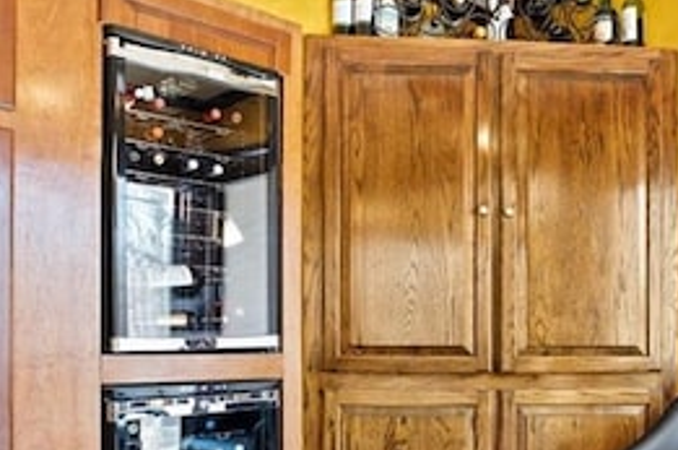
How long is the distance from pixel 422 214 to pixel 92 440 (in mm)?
1204

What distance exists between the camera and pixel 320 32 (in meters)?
3.00

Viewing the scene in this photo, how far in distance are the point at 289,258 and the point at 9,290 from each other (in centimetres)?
82

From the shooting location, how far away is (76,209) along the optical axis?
2.32m

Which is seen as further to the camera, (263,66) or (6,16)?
(263,66)

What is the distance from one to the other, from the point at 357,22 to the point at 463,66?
415 mm

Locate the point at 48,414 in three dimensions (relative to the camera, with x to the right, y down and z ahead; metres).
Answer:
(-0.73, 0.50, 2.21)

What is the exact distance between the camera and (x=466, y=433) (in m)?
2.59

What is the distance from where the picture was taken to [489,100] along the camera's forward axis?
8.95 ft

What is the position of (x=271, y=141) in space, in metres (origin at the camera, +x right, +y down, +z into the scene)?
(-0.20, -0.26, 2.74)

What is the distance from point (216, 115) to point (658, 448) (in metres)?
1.72

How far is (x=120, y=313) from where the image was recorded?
7.74ft

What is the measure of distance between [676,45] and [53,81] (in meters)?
1.96

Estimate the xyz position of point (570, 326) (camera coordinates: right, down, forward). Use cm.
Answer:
(78, 34, 257)

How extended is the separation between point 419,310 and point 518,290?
1.13 ft

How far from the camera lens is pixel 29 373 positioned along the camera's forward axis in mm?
2198

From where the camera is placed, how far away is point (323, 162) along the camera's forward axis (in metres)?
2.80

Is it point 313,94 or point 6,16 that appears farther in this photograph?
point 313,94

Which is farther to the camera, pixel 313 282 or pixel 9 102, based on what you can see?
pixel 313 282

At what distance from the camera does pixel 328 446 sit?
2670mm

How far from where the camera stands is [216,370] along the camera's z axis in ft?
8.17
